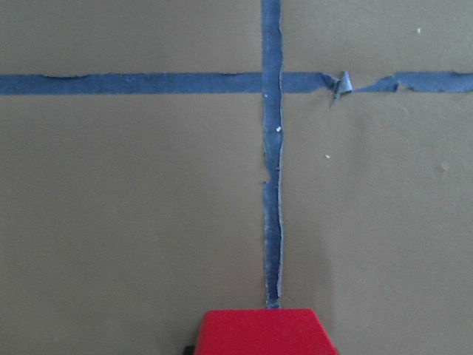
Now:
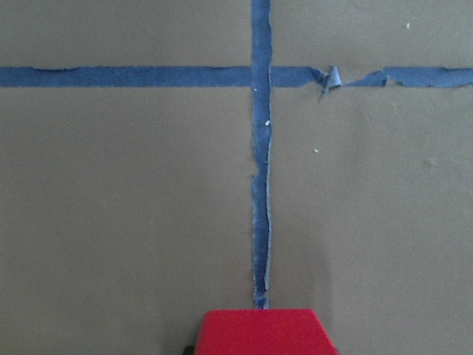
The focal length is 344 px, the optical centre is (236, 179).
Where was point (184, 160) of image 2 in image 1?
[195, 167]
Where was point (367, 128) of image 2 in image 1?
[379, 133]
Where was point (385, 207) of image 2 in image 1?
[397, 213]
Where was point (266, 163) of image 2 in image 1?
[277, 169]
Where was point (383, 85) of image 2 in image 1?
[395, 90]
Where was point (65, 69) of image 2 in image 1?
[75, 76]
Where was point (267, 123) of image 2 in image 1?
[278, 129]
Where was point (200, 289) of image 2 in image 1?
[212, 296]
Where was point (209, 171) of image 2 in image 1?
[220, 177]
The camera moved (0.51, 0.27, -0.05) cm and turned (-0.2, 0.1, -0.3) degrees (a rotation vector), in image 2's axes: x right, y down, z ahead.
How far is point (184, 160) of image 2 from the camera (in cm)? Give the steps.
In image 1: (195, 167)
Lens distortion: small
With the camera's turn undone = (195, 167) rotated by (0.2, -0.1, 0.3) degrees = (194, 166)
Shift in x = 194 − 184 = 10 px
Pixels from centre = 194 − 236 = -42 px
Depth = (focal length × move right − pixels from centre × move ahead) ÷ shift = (344 × 0.51 − (-42) × (-0.05)) ÷ 10 = (175.44 − 2.1) ÷ 10 = 173.34 ÷ 10 = 17.3 cm
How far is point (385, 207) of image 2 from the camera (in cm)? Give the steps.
In image 1: (397, 213)
Lens distortion: small
With the camera's turn undone = (397, 213) rotated by (0.2, -0.1, 0.3) degrees = (396, 213)
Shift in x = 396 − 385 = 11 px
Pixels from centre = 396 − 236 = 160 px
Depth = (focal length × move right − pixels from centre × move ahead) ÷ shift = (344 × 0.51 − 160 × (-0.05)) ÷ 11 = (175.44 − (-8)) ÷ 11 = 183.44 ÷ 11 = 16.7 cm
